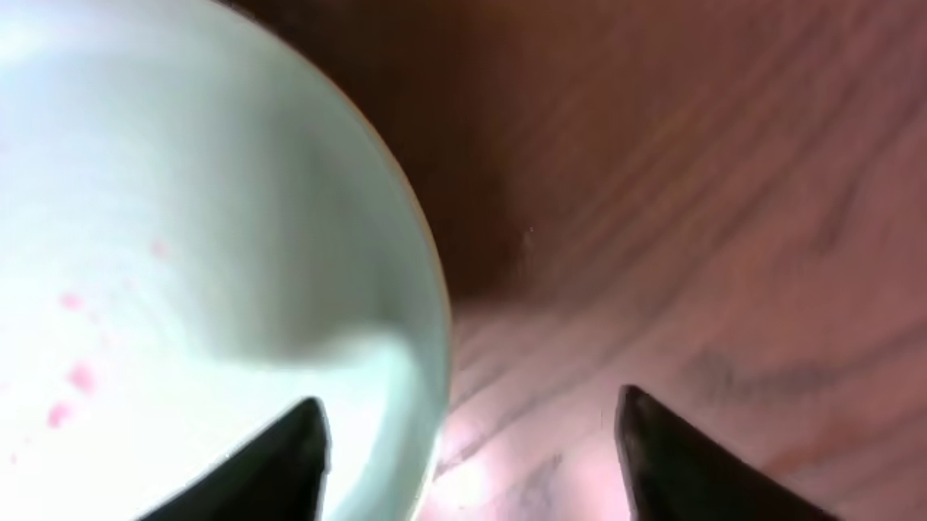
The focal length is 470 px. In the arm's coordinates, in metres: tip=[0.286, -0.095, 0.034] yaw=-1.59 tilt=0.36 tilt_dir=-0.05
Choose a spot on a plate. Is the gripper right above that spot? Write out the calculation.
Plate: at (190, 217)
Going straight down, the gripper lands at: (457, 374)
Offset right in the picture ≈ -0.076 m
Offset up in the picture ≈ 0.044 m
Picture right, in the arm's axes = (cos(yaw), sin(yaw)) = (cos(-1.59), sin(-1.59)) = (-0.019, -1.000)
Picture up, in the arm's axes = (-sin(yaw), cos(yaw)) = (1.000, -0.019)
Move = offset right × picture right + offset up × picture up = -0.076 × (-0.019, -1.000) + 0.044 × (1.000, -0.019) = (0.045, 0.075) m
New position = tip + move = (0.286, -0.095) + (0.045, 0.075) = (0.331, -0.020) m
Distance to move = √(0.045² + 0.075²) = 0.087 m
Lined up (within 0.02 m)? 0.087 ≥ 0.02, so no
